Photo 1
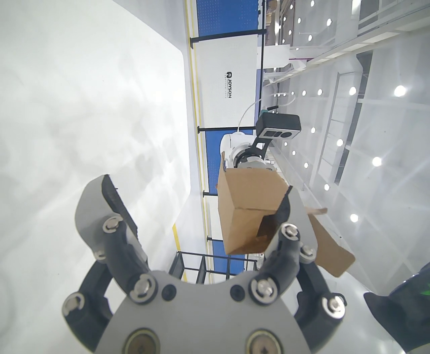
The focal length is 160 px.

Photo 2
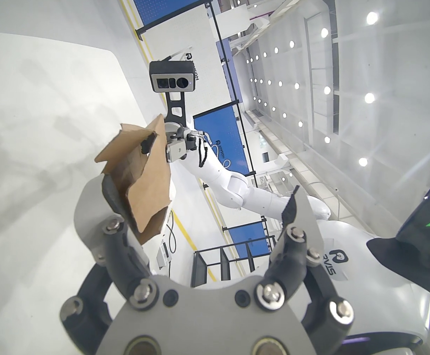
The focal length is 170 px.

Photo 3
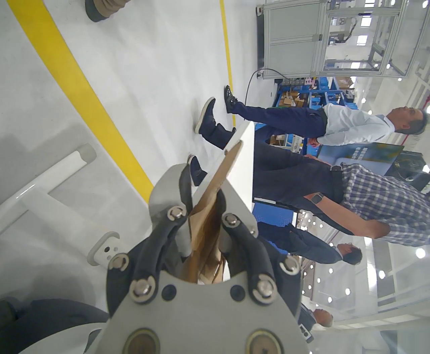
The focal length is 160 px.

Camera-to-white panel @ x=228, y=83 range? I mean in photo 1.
261 cm
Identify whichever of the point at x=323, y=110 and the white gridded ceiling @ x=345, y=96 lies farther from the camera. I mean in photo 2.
the point at x=323, y=110
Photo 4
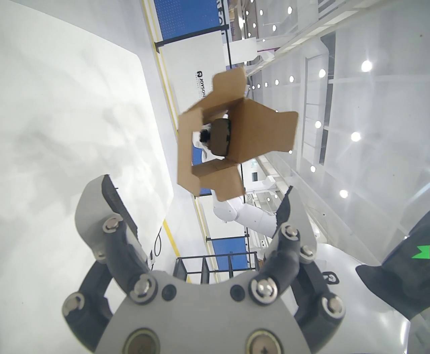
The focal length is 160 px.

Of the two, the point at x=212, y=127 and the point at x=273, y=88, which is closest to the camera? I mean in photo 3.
the point at x=212, y=127
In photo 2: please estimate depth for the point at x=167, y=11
224 cm
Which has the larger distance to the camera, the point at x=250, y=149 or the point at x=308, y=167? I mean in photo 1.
the point at x=308, y=167
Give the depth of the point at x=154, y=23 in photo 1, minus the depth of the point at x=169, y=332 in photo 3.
142 cm
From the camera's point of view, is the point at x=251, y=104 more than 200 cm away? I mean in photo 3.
yes
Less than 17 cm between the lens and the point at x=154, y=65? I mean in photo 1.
no
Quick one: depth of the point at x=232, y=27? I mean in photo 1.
233 cm
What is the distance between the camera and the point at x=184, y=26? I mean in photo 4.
234 cm
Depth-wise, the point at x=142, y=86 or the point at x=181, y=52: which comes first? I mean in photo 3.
the point at x=142, y=86
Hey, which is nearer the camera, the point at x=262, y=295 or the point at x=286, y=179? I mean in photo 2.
the point at x=262, y=295
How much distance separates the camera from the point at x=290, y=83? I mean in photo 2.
536 cm
